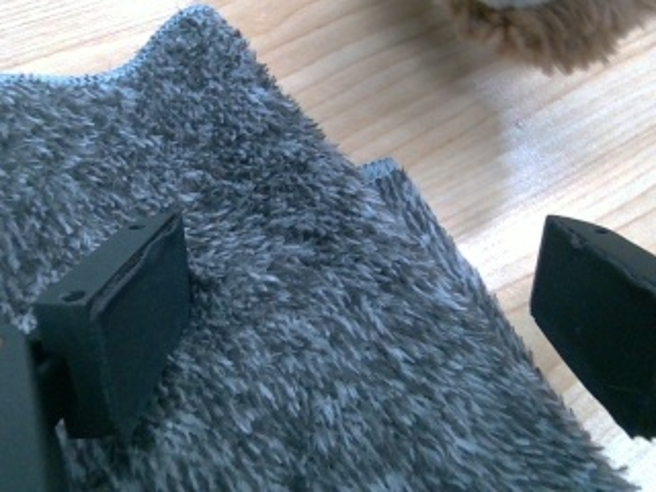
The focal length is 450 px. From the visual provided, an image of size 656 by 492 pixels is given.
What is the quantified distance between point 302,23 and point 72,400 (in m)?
0.134

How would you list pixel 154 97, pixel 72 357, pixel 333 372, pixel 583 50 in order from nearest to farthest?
pixel 72 357
pixel 333 372
pixel 154 97
pixel 583 50

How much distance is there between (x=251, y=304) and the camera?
0.306 feet

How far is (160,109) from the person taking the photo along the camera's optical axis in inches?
4.24

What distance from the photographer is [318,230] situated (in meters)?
0.097

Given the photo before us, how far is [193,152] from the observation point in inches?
4.18

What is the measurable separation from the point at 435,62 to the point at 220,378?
0.405ft

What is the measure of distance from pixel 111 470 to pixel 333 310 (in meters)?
0.050

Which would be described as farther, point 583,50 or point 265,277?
point 583,50

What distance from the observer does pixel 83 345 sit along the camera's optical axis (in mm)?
65

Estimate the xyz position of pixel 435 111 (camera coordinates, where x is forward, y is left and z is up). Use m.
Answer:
(0.142, -0.035, 0.043)

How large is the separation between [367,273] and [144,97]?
0.069 metres

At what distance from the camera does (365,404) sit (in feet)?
0.276

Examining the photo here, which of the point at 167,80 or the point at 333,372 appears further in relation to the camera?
the point at 167,80

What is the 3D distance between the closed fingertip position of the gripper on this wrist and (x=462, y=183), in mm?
44

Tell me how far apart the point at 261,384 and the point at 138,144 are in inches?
2.47

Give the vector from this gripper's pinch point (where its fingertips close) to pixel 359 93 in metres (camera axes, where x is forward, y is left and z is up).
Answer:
(0.035, -0.004, 0.044)

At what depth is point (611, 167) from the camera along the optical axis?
0.461 ft

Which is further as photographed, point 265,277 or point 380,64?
point 380,64

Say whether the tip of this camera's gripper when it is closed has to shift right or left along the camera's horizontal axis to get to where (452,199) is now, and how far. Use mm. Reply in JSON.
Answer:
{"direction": "right", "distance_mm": 30}

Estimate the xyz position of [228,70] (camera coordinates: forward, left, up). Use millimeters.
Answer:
(115, 26, 45)

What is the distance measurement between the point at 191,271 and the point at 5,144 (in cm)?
5.2

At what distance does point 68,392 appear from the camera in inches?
2.62

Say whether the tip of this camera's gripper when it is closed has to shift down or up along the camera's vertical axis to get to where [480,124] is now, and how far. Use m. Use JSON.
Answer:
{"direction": "up", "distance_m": 0.035}

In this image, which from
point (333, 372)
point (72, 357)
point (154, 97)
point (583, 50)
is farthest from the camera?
point (583, 50)

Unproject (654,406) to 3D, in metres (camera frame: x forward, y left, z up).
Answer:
(0.065, -0.048, -0.024)

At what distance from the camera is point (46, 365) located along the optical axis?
64 mm
